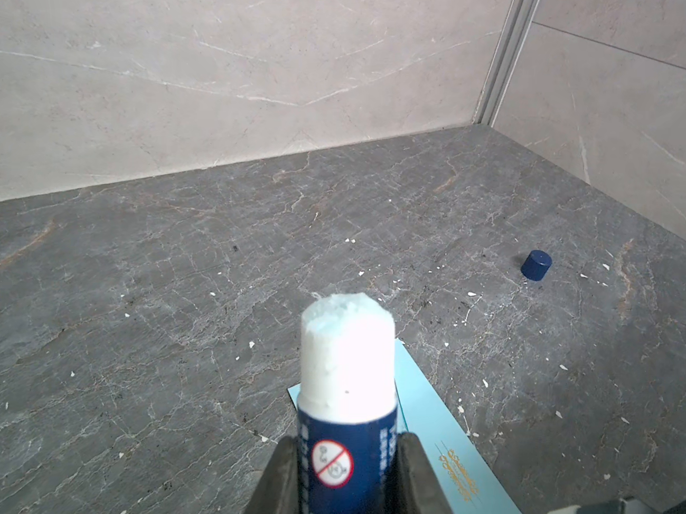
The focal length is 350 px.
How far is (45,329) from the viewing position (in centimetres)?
30.1

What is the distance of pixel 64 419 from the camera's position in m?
0.253

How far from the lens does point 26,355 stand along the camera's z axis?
284mm

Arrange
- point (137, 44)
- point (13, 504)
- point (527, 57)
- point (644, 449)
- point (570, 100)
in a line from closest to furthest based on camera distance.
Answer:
1. point (13, 504)
2. point (644, 449)
3. point (137, 44)
4. point (570, 100)
5. point (527, 57)

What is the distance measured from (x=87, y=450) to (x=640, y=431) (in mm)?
424

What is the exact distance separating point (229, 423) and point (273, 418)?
0.031m

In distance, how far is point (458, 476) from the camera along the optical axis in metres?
0.249

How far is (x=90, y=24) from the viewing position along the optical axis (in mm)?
387

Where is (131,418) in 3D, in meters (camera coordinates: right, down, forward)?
(-0.152, 0.109, 0.258)

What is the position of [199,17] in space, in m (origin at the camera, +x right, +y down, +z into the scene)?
(-0.173, -0.271, 0.432)

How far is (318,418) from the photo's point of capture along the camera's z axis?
0.259 feet

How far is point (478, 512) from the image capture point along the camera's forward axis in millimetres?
235

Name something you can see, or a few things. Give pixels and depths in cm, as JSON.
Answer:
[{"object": "small blue cap", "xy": [536, 264], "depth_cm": 40.1}, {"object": "blue glue stick", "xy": [348, 352], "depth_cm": 7.8}]

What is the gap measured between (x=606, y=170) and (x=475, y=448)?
59.8cm

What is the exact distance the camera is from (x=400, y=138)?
653 millimetres

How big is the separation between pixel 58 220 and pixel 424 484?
1.546 feet

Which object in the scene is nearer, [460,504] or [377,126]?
[460,504]

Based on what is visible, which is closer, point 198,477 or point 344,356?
point 344,356
